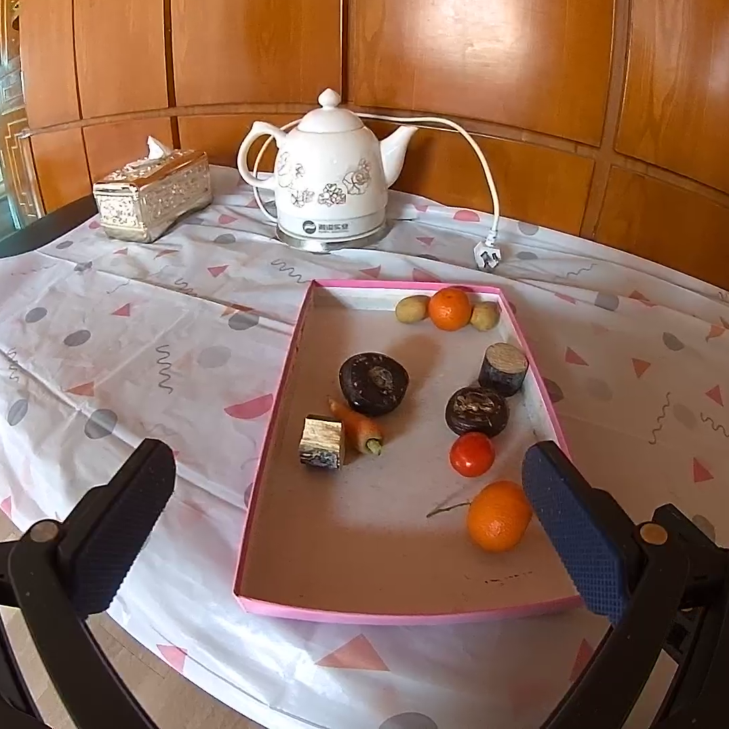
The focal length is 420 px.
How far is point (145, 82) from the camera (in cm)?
69.2
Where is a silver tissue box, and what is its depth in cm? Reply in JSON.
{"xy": [152, 193], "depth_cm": 53.7}
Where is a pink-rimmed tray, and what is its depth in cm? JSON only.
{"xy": [277, 410], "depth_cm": 26.8}
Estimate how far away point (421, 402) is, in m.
0.305
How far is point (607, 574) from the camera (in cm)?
6.0
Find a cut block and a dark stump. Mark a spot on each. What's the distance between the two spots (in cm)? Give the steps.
Cut block: pixel (323, 443), depth ≈ 24.1 cm
Dark stump: pixel (502, 368), depth ≈ 29.9 cm
Difference across the image ≈ 13.7 cm
Depth difference = 29.9 − 24.1 = 5.8 cm
Straight-line distance = √(difference across the image² + depth difference²) = √(13.7² + 5.8²) = 14.9 cm
